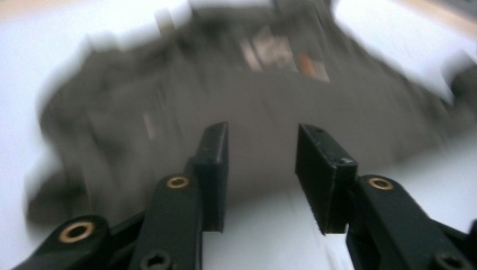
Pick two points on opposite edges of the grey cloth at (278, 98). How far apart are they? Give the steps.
True size: about 32.8 cm
Endpoints: (44, 132), (407, 80)
Size in the image = sqrt((407 - 44)^2 + (132 - 80)^2) = 367 px
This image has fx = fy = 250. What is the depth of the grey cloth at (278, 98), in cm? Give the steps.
Depth = focal length * true size / size in the image = 250 * 32.8 / 367 = 22.3 cm
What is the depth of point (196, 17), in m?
0.266
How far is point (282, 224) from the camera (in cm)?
15.5
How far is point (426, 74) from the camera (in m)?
0.264
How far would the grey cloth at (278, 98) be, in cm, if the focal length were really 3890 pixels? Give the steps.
Depth = focal length * true size / size in the image = 3890 * 32.8 / 367 = 347.7 cm
